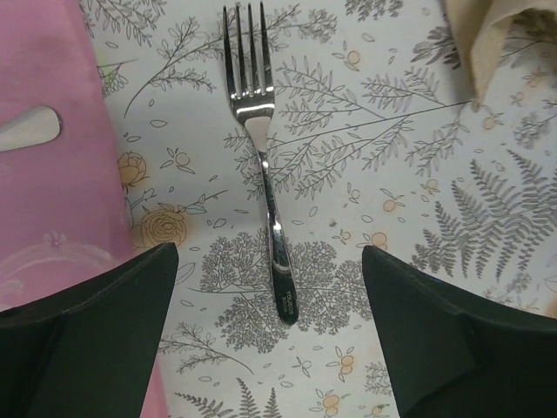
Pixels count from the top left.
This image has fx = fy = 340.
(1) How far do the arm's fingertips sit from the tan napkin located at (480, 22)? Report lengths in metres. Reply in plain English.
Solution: Around 0.193 m, I'd say.
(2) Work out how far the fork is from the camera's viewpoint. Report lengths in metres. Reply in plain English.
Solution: 0.194 m from the camera.
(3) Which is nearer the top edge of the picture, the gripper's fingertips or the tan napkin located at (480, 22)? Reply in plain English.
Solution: The tan napkin located at (480, 22) is nearer the top of the picture than the gripper's fingertips.
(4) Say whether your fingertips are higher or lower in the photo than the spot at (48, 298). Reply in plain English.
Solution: In the photo, the fingertips appear higher than the spot at (48, 298).
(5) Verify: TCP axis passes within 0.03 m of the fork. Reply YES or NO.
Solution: YES
